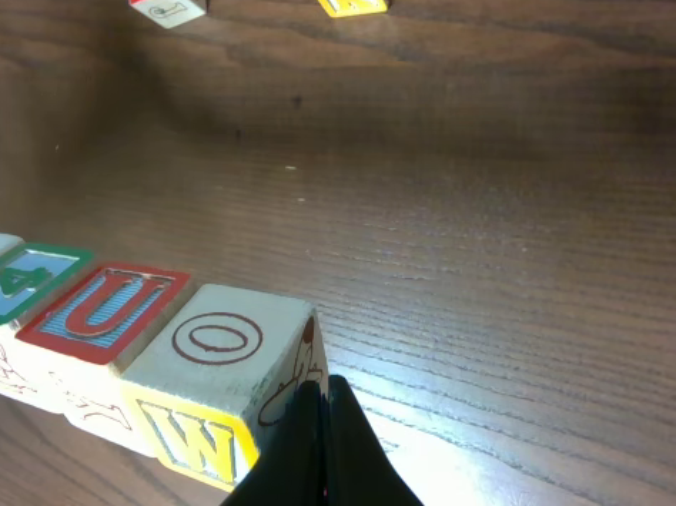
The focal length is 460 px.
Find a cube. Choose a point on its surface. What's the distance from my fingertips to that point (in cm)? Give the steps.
Where the fingertips would meet: pixel (308, 417), depth ~ 9.5 cm
Cube: pixel (96, 328), depth ~ 10.0 cm
Forward = object depth - fingertip depth = 10.0 - 9.5 = 0.5 cm
Right of the fingertips ~ -4.6 cm
Down from the fingertips ~ -1.7 cm
Total distance = sqrt(forward**2 + right**2 + down**2) = sqrt(0.5**2 + (-4.6)**2 + (-1.7)**2) = 4.9 cm
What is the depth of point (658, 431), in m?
0.18
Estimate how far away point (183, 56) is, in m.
0.27
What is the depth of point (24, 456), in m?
0.32
